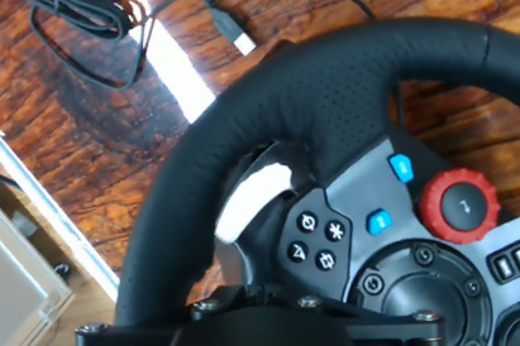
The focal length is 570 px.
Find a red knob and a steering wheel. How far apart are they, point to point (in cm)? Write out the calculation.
Red knob: at (459, 207), depth: about 26.2 cm
Steering wheel: at (308, 100), depth: about 25.3 cm
Offset in the image plane: about 8.5 cm
Depth offset = 26.2 - 25.3 = 0.9 cm
Distance = sqrt(offset in the image plane^2 + depth offset^2) = sqrt(8.5^2 + 0.9^2) = 8.5 cm
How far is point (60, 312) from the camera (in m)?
2.14
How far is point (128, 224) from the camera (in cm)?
57.2
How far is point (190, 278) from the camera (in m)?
0.25
